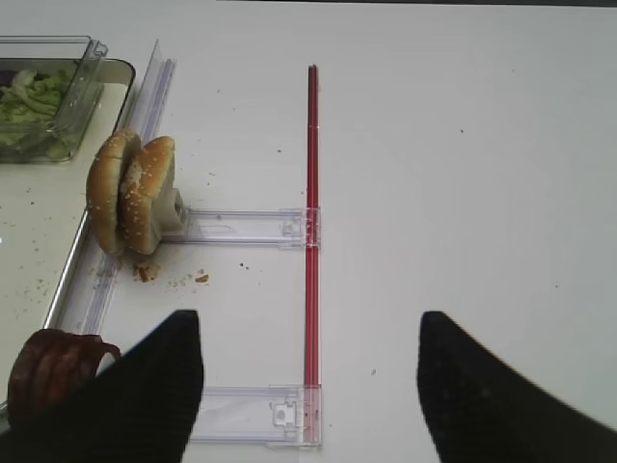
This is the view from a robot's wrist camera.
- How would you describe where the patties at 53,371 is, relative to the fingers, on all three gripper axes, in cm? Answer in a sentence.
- That's 14.2 centimeters to the left, 10.2 centimeters down and 11.5 centimeters forward.
